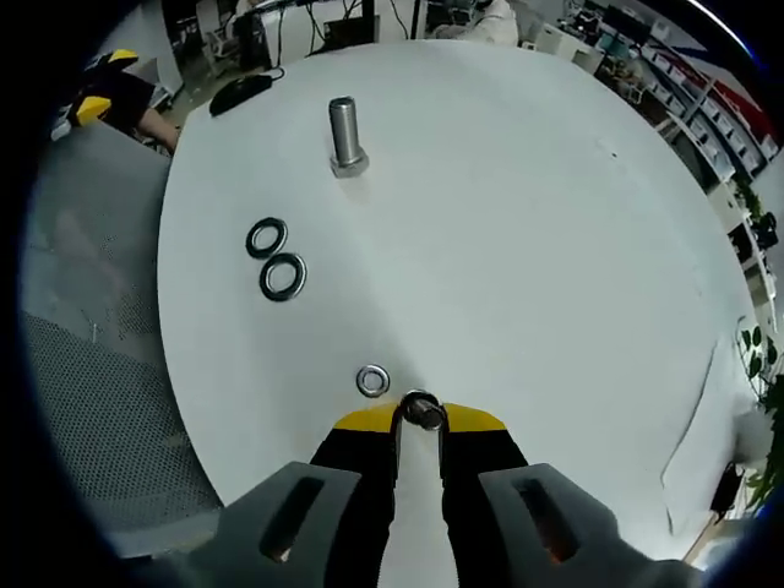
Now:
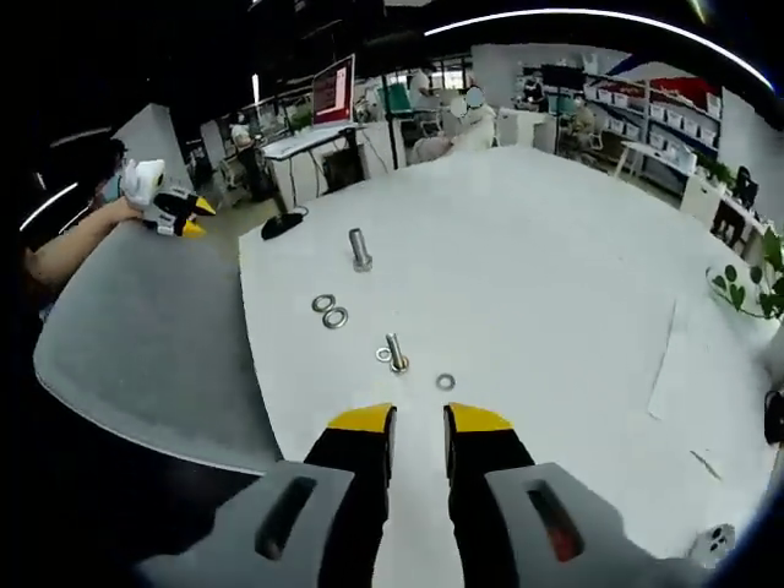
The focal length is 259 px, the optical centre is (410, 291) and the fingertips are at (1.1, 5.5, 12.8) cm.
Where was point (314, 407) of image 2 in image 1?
[245, 449]
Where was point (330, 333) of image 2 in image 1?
[271, 311]
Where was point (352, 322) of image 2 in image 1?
[310, 292]
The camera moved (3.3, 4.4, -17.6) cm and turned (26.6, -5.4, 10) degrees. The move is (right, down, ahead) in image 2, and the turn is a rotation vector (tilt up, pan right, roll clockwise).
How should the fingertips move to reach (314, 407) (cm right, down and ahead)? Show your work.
In image 1: (245, 449)
Lens distortion: too large to triangulate
Depth by eye ≈ 24.0 cm
Right of the camera ≈ -10.1 cm
Down from the camera ≈ 12.2 cm
Offset = (right, down, depth) - fingertips = (-10.1, 12.2, 24.0) - (1.1, 5.5, 12.8) = (-11.2, 6.7, 11.2) cm
Is that point where the fingertips would close? no
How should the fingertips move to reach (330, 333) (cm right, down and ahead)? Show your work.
In image 1: (271, 311)
Lens distortion: small
Corrected for the turn = (271, 311) rotated by (-26.6, 5.4, -10) degrees = (297, 469)
Disparity in y = 469 - 333 = 136 px
Pixels from centre = 469 - 291 = 178 px
Depth = (focal length * move down - pixels from centre * move ahead) / disparity = (259 * 4.4 - 178 * (-17.6)) / 136 = (1139.6 - (-3132.8)) / 136 = 4272.4 / 136 = 31.4 cm
Right of the camera ≈ -10.2 cm
Down from the camera ≈ 5.3 cm
Offset = (right, down, depth) - fingertips = (-10.2, 5.3, 31.4) - (1.1, 5.5, 12.8) = (-11.3, -0.2, 18.6) cm
Is that point where the fingertips would close? no
